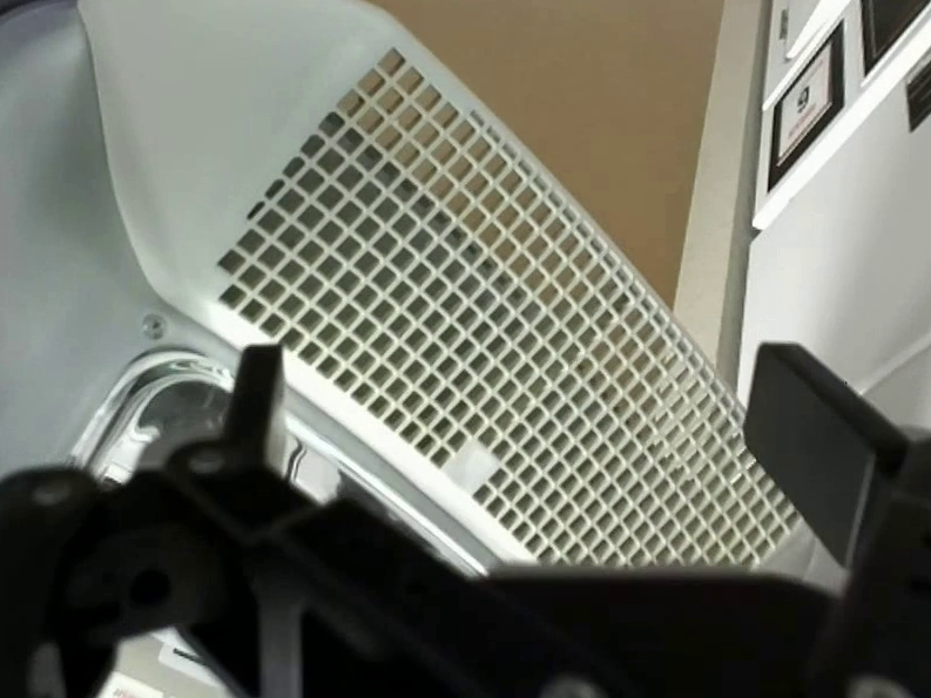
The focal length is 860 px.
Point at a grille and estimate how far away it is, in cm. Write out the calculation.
Position in the image: (443, 285)
Edges: (440, 466), (615, 250)
Size in the image = √((615 − 440)² + (466 − 250)²) = 278 px
Physical size ≈ 11.1 cm
Distance = focal length × physical size / size in the image = 860 × 11.1 / 278 = 34.3 cm
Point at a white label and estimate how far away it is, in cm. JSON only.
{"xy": [808, 101], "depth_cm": 80.7}
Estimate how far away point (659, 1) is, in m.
1.84
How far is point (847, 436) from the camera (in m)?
0.13
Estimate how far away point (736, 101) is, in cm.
104.3
